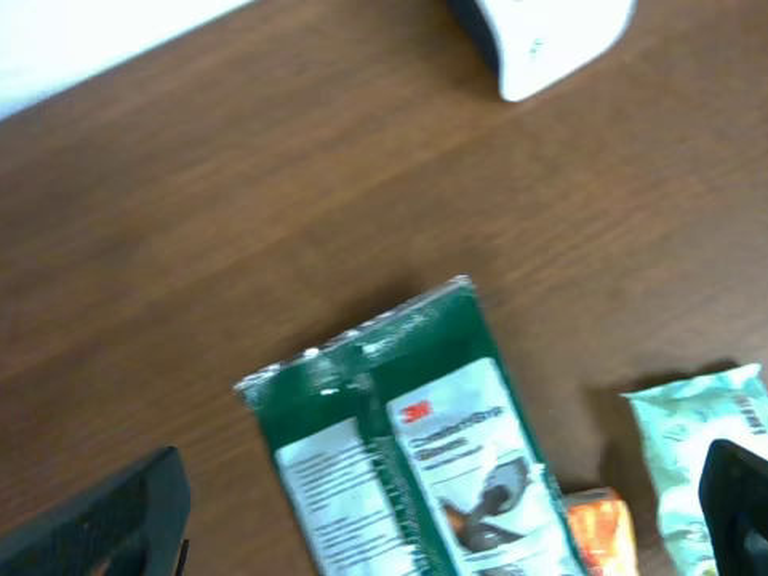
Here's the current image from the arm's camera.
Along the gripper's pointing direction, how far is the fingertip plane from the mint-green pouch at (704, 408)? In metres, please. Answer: 0.147 meters
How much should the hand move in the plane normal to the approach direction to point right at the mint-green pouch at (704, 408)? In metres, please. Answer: right: 0.136 meters; down: 0.105 meters
